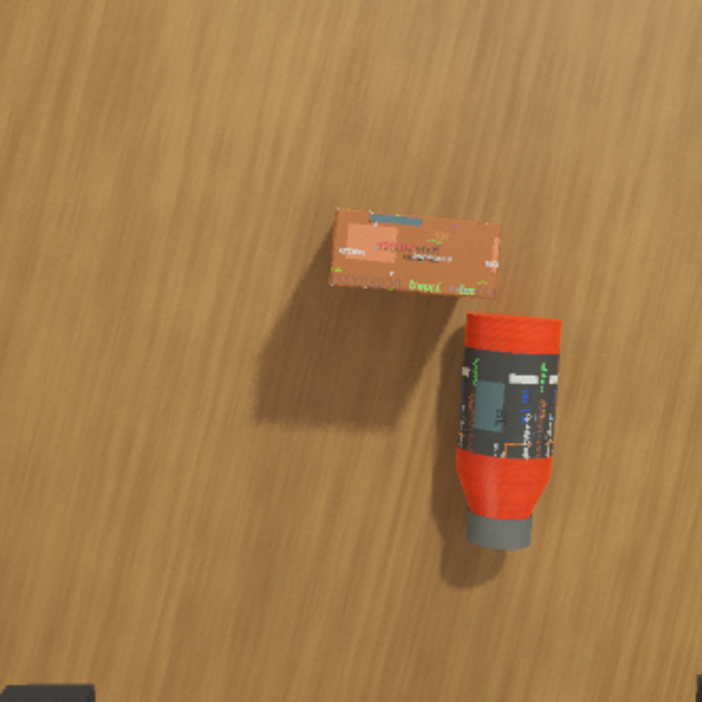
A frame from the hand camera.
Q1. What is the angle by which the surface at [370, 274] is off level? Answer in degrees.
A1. 1°

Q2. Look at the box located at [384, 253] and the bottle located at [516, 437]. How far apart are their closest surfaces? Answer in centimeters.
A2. 0.8 cm

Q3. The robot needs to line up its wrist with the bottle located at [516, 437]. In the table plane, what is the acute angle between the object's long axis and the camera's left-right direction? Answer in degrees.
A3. 86°

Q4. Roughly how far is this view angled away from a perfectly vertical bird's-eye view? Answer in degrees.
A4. 5°

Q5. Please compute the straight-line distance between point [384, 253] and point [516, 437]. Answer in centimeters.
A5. 10.9 cm

